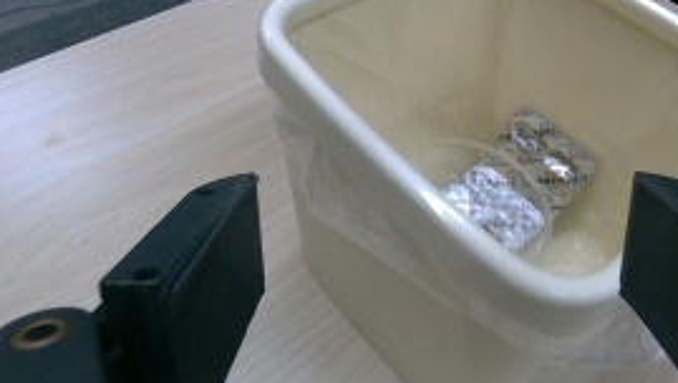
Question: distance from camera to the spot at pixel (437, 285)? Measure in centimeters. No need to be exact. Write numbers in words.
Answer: seventeen centimetres

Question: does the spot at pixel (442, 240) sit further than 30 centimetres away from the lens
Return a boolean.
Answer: false

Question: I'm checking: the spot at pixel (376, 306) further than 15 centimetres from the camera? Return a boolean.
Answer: true

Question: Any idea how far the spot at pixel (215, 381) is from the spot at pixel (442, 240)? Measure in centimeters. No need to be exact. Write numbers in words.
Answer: eight centimetres

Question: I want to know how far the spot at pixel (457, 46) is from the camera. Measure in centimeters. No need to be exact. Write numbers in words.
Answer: twenty-eight centimetres

